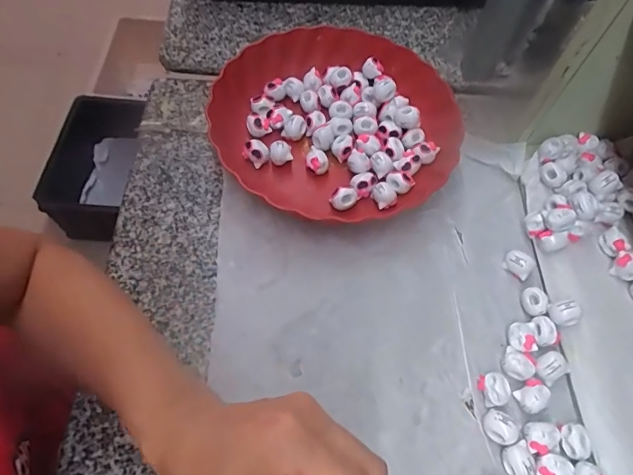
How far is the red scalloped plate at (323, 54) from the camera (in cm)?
44.1
